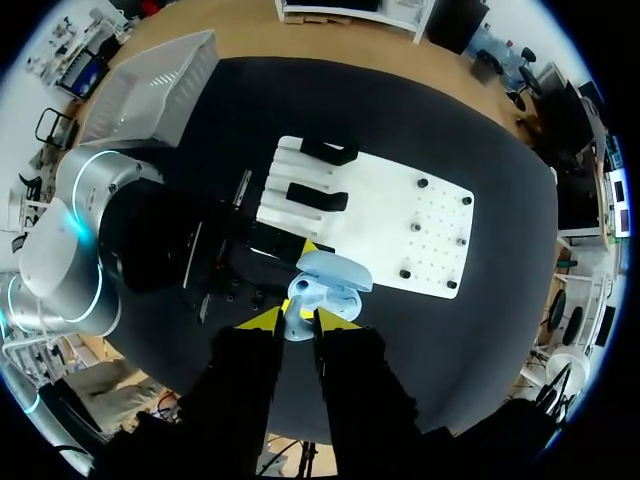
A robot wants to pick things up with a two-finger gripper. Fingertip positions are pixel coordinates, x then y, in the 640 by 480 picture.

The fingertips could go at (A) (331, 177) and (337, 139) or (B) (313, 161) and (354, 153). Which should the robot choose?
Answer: A

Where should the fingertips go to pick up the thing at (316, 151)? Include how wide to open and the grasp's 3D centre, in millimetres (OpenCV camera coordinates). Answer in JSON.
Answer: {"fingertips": [[324, 171], [331, 141]], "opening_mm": 43, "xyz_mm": [27, -97, 252]}

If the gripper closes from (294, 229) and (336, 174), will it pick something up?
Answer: No

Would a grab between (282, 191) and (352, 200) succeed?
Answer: Yes

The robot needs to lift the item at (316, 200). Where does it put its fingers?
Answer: [[280, 191], [352, 211]]

